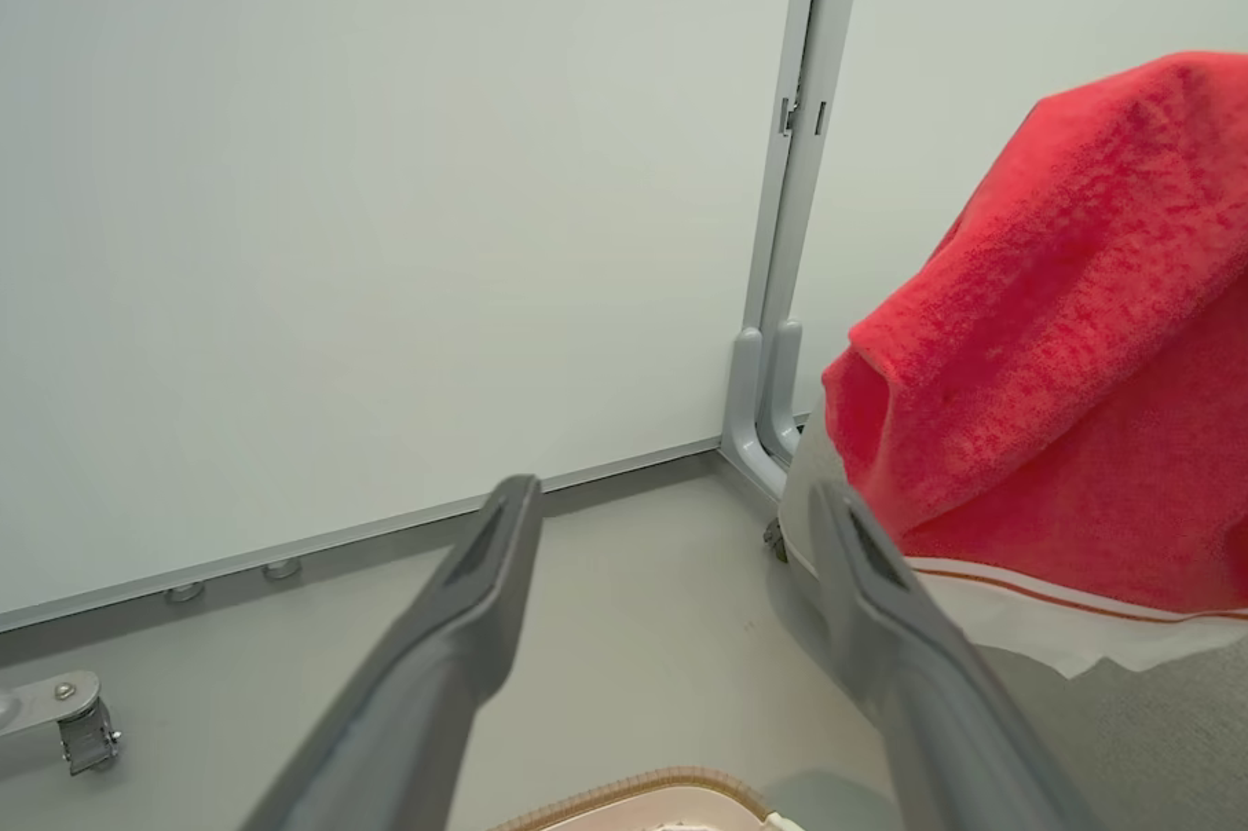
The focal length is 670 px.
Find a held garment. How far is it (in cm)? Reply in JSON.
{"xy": [1123, 359], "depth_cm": 19.7}
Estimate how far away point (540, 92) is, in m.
0.584
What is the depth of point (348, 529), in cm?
71.3
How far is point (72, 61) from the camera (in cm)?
42.0
